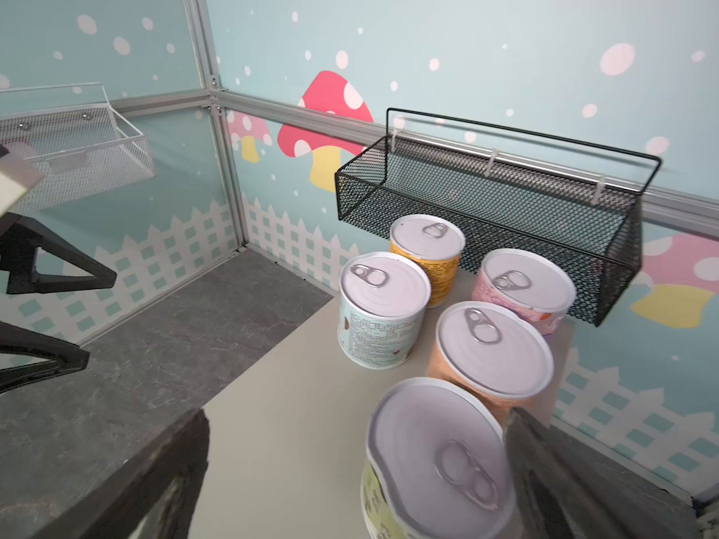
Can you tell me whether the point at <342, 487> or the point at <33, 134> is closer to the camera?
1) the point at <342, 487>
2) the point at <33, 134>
1
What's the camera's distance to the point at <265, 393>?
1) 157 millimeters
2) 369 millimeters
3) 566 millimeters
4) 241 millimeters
4
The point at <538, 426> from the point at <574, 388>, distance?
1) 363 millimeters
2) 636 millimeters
2
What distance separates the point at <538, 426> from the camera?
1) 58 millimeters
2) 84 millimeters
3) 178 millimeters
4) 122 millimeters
2
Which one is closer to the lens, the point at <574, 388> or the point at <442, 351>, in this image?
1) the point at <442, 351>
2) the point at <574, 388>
1
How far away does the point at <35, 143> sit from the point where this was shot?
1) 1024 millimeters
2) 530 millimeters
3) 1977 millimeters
2
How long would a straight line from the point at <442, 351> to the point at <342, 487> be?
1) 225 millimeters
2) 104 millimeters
2
